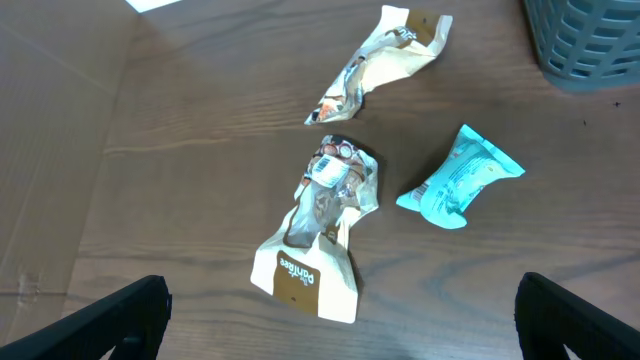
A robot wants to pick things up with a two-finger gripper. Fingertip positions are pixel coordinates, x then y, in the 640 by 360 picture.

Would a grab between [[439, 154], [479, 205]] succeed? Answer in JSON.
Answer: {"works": true}

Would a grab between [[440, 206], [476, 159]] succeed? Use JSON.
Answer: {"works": false, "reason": "too_narrow"}

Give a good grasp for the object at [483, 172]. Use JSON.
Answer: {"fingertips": [[434, 165], [484, 201]]}

